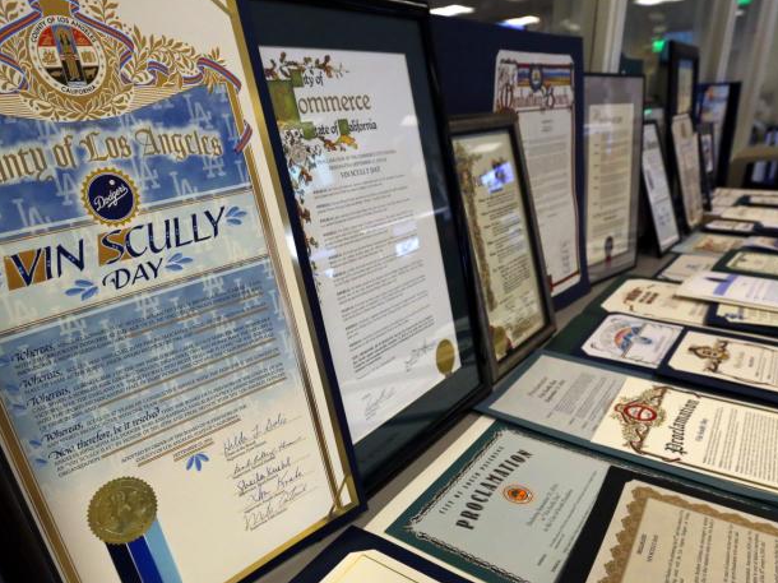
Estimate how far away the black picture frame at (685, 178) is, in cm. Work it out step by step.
Endpoints: (681, 113), (695, 227)
True size ≈ 35.1 cm
Size in pixels = √((695 − 681)² + (227 − 113)²) = 115 px
Focal length ≈ 530 px
Distance from the camera = focal length × true size / size in pixels = 530 × 35.1 / 115 = 161.8 cm
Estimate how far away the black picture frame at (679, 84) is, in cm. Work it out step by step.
Endpoints: (681, 42), (681, 114)
True size ≈ 21.8 cm
Size in pixels = 114 − 42 = 72 px
Distance from the camera = focal length × true size / size in pixels = 530 × 21.8 / 72 = 160.5 cm
